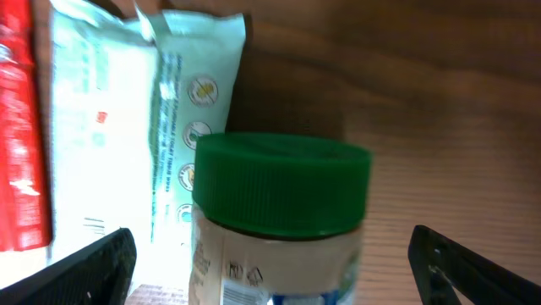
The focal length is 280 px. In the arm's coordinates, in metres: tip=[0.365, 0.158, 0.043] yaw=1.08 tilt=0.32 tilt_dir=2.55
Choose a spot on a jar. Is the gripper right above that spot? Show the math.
Jar: pixel (281, 187)
Where the gripper would land: (267, 252)
Gap right in the picture ≈ 0.003 m
Gap up in the picture ≈ 0.026 m
Picture right, in the arm's axes = (cos(yaw), sin(yaw)) = (cos(1.08), sin(1.08)) = (0.471, 0.882)
Picture up, in the arm's axes = (-sin(yaw), cos(yaw)) = (-0.882, 0.471)
Move = gap right × picture right + gap up × picture up = 0.003 × (0.471, 0.882) + 0.026 × (-0.882, 0.471) = (-0.022, 0.015) m
Goal = tip + move = (0.365, 0.158) + (-0.022, 0.015) = (0.343, 0.173) m
Length of the move = √((-0.022)² + 0.015²) = 0.027 m
Lined up (within 0.02 m)? 0.027 ≥ 0.02, so no
